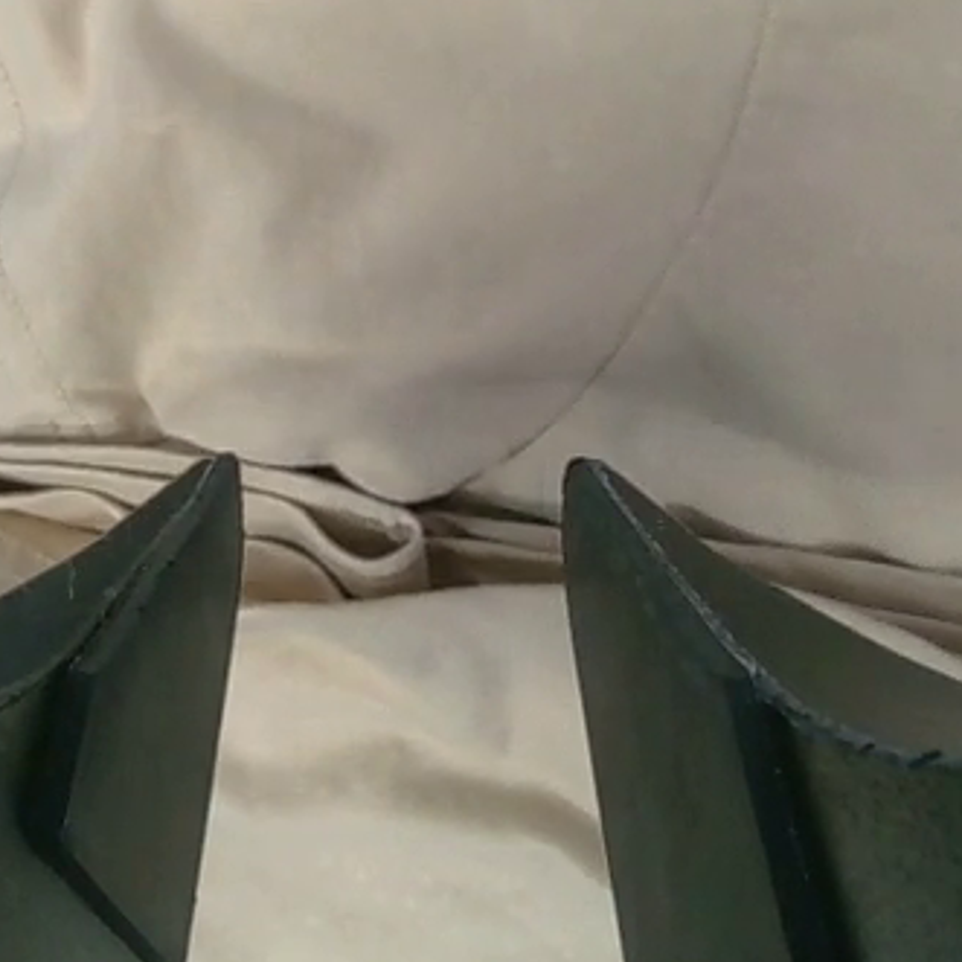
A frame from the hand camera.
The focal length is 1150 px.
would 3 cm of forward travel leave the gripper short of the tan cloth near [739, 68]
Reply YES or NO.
YES

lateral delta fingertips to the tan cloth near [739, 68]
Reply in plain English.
With respect to the gripper tips, the lateral displacement of the tan cloth near [739, 68] is 46 mm right.

